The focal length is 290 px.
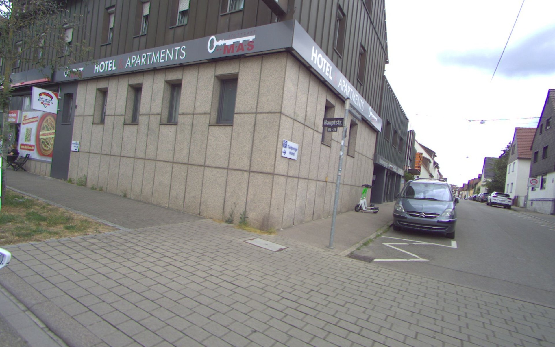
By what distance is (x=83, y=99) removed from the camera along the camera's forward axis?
461 inches

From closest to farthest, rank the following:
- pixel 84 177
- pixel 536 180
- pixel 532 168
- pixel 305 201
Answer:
pixel 305 201 < pixel 84 177 < pixel 536 180 < pixel 532 168

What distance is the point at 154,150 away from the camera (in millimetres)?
9135

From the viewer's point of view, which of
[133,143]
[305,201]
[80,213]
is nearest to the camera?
[80,213]

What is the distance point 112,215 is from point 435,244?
27.8 ft

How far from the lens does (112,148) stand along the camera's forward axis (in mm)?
10415

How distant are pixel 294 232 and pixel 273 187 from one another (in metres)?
1.30

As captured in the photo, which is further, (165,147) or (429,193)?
(429,193)

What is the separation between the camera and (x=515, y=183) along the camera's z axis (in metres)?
40.8

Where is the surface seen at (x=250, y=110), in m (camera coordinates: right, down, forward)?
(-0.71, -1.71, 7.22)

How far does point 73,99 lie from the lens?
1299cm

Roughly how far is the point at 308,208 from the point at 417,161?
141ft

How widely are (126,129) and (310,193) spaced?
6.78 meters

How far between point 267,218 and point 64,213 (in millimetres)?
4644

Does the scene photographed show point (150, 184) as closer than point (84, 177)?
Yes

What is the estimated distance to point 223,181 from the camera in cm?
759

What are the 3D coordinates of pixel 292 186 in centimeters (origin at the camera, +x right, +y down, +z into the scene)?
(37, 15, 756)

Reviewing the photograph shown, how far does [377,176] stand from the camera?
1792 centimetres

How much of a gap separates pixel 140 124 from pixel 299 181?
576 cm

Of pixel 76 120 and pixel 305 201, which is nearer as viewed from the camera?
pixel 305 201

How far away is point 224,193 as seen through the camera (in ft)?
24.8

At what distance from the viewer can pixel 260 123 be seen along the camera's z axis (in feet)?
23.1

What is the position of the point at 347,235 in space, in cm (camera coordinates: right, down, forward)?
(187, 143, 784)
